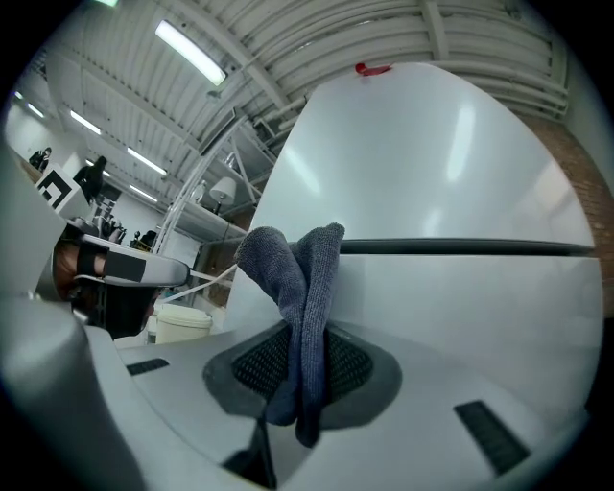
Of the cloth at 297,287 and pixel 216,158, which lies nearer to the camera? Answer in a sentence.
Of the two, the cloth at 297,287 and pixel 216,158, the one nearest the camera is the cloth at 297,287.
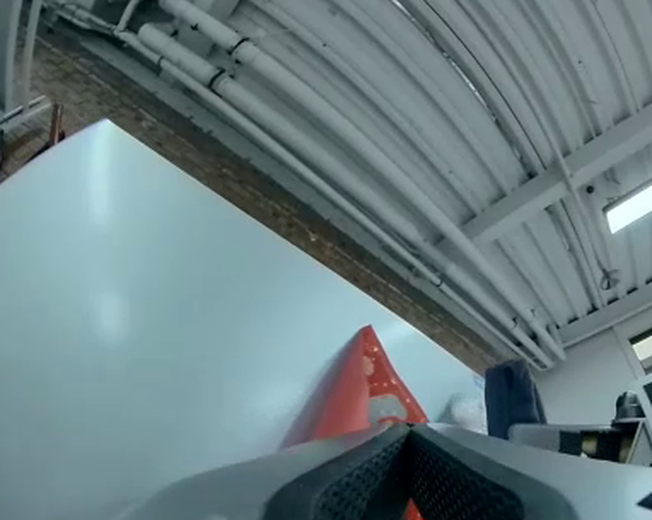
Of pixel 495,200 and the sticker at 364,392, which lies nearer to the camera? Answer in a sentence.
Of the two, pixel 495,200 and the sticker at 364,392, the one nearest the camera is the sticker at 364,392.
